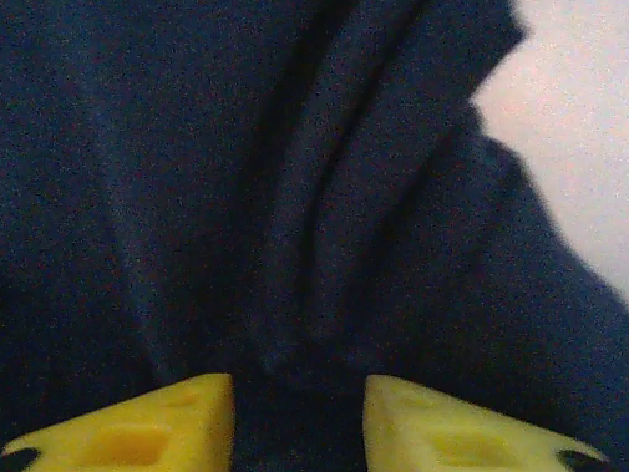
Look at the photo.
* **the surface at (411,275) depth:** 9 centimetres.
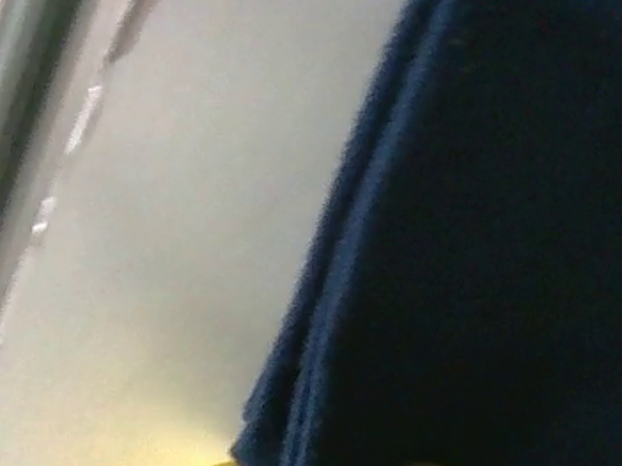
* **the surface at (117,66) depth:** 7 centimetres.
